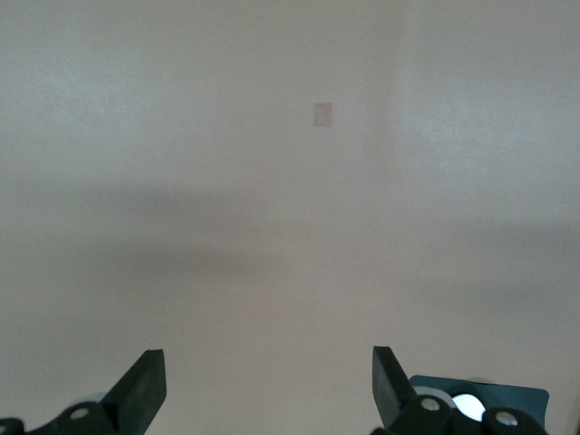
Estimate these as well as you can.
<question>What's the spatial distance between the point at column 82, row 191 and the point at column 448, row 276? I need it in inches. Round it.</question>
<answer>About 20 inches</answer>
<question>How far is the point at column 14, row 150 to the point at column 361, row 281? I need it in inches. Round it.</question>
<answer>About 20 inches</answer>
<question>How far is the point at column 23, row 315 from me, looking through this camera? I need it in inches. Round it.</question>
<answer>About 20 inches</answer>
<question>The point at column 63, row 324 and the point at column 325, row 95: which is further from the camera?</question>
<answer>The point at column 63, row 324</answer>
